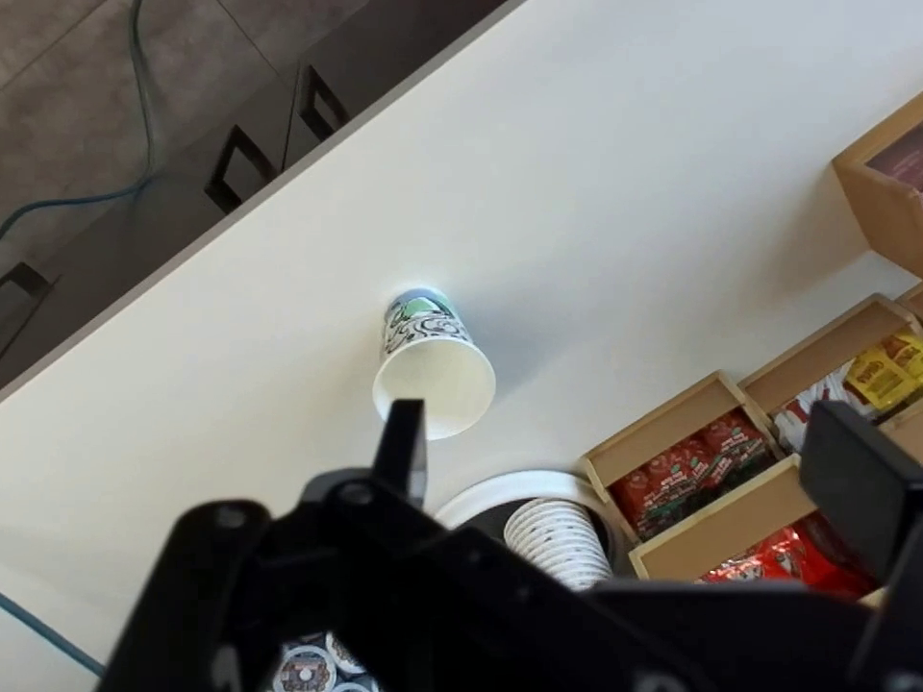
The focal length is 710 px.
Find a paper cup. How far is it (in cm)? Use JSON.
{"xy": [434, 371], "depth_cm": 50.0}
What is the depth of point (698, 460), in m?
0.650
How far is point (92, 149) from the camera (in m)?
1.287
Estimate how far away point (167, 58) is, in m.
1.234
